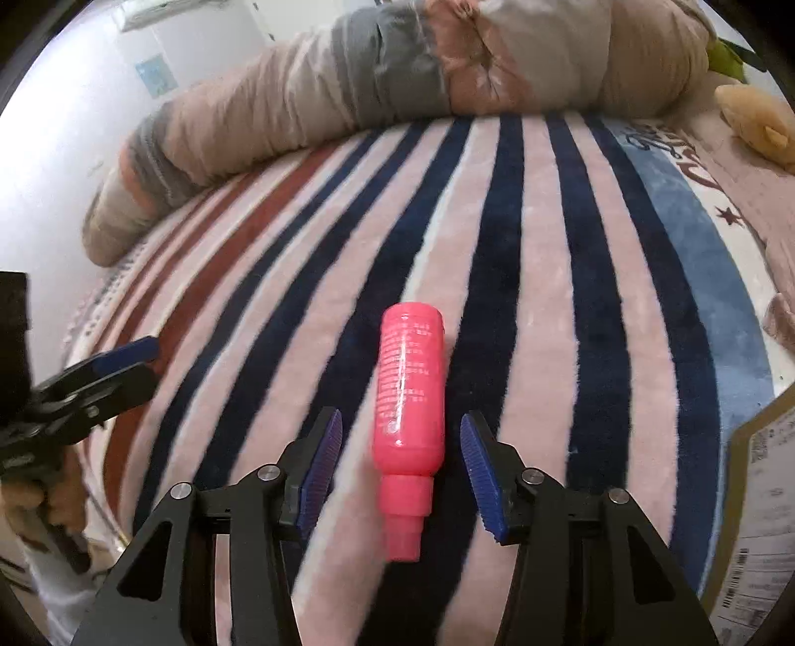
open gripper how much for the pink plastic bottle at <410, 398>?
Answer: roughly 0.03 m
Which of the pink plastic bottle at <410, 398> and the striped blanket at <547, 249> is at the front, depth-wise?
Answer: the pink plastic bottle
